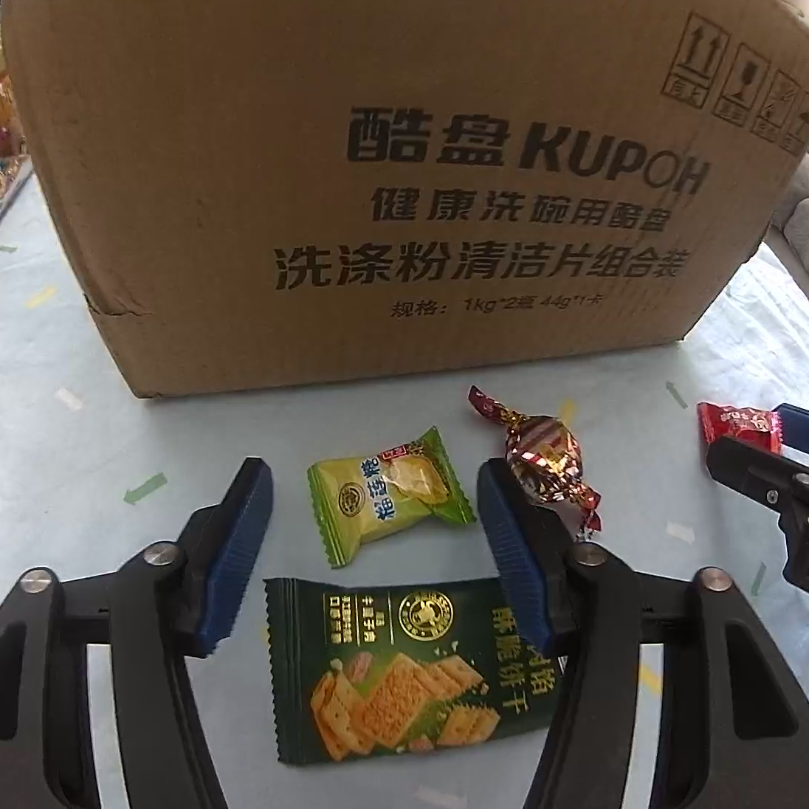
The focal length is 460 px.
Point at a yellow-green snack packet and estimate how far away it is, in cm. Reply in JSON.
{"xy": [373, 497], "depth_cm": 11.7}
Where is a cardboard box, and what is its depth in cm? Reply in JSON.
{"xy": [348, 114], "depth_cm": 7.6}
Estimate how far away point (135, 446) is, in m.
0.130
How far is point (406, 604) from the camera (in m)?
0.102
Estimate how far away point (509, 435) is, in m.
0.135
